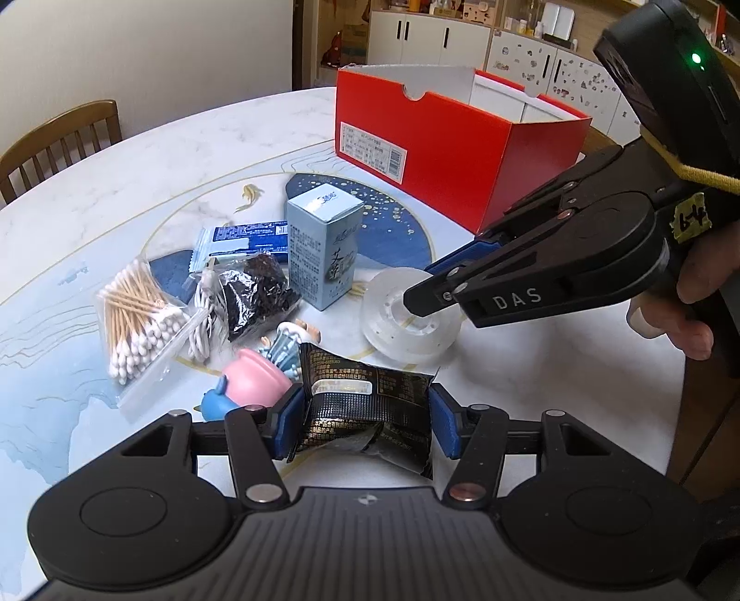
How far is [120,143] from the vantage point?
0.42 m

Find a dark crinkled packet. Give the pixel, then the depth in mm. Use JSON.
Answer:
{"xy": [257, 296], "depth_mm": 190}

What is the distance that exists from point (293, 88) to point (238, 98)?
206.3 cm

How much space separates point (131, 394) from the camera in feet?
0.54

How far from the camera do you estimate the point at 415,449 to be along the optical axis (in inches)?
5.20

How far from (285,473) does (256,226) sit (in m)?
0.18

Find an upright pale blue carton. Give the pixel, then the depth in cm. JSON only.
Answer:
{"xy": [324, 252], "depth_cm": 18.6}

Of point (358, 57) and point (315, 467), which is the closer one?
point (315, 467)

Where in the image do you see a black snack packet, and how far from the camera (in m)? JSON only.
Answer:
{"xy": [366, 407], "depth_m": 0.131}

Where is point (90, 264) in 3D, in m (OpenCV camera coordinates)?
(-0.247, -0.040, 0.237)

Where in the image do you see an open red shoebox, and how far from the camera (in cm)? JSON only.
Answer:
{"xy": [463, 153], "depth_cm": 25.9}

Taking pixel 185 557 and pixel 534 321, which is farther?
pixel 534 321

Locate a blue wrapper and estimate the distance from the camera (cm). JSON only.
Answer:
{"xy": [245, 238], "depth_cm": 24.5}

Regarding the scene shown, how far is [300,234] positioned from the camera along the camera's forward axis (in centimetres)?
19.0

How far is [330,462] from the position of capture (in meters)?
0.16

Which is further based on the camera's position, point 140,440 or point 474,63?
point 474,63

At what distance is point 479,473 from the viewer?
0.07m

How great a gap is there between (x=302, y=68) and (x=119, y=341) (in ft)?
10.79

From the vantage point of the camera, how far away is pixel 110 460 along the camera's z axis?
5.8 cm

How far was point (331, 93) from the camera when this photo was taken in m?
0.59

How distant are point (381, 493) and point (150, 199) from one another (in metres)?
0.37

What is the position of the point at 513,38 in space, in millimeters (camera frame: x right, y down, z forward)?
(821, -1519, 1379)
